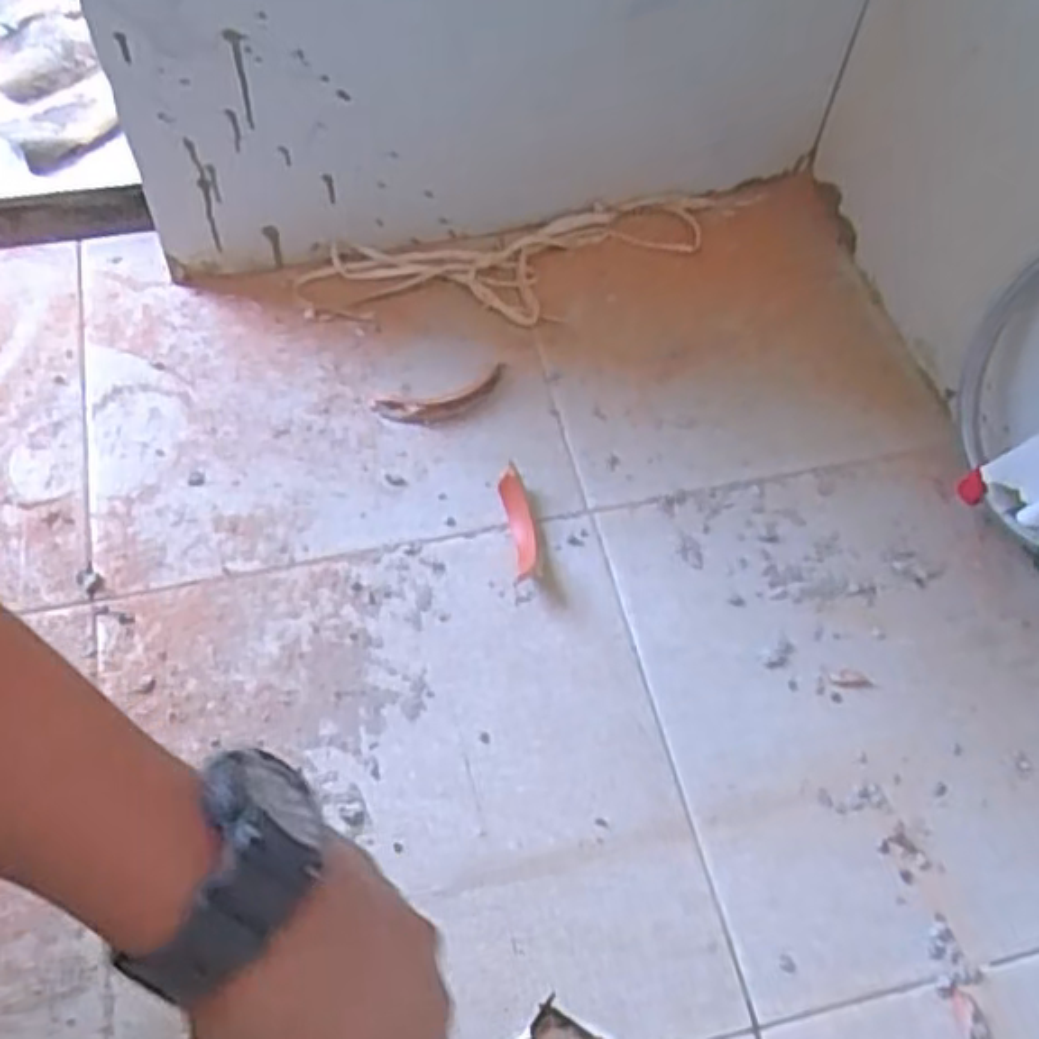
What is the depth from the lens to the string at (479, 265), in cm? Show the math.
Edges: (307, 305), (702, 240)
True size across the line of sight ≈ 28.4 cm
Size in pixels = √((702 − 307)² + (305 − 240)²) = 400 px
Focal length ≈ 1020 px
Depth = focal length × true size ÷ size in pixels = 1020 × 28.4 ÷ 400 = 72.4 cm
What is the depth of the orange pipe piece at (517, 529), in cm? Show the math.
Edges: (508, 465), (533, 574)
True size across the line of sight ≈ 6.7 cm
Size in pixels = √((533 − 508)² + (574 − 465)²) = 112 px
Depth = focal length × true size ÷ size in pixels = 1020 × 6.7 ÷ 112 = 61.0 cm
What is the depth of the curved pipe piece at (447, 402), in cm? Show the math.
Edges: (372, 408), (503, 369)
True size across the line of sight ≈ 9.0 cm
Size in pixels = √((503 − 372)² + (408 − 369)²) = 137 px
Depth = focal length × true size ÷ size in pixels = 1020 × 9.0 ÷ 137 = 67.0 cm
